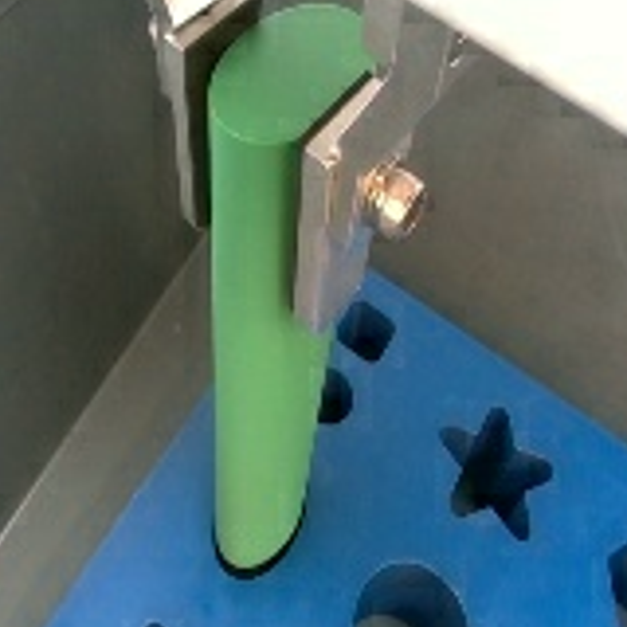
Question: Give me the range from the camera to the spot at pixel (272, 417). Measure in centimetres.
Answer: 16.7 centimetres, roughly.

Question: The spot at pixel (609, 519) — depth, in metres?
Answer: I'd say 0.254 metres.

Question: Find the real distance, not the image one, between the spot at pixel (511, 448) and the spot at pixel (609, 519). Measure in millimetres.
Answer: They're about 41 millimetres apart.

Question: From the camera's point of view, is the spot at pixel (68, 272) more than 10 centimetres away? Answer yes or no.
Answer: Yes.

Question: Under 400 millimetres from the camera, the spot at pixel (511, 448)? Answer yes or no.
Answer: Yes.

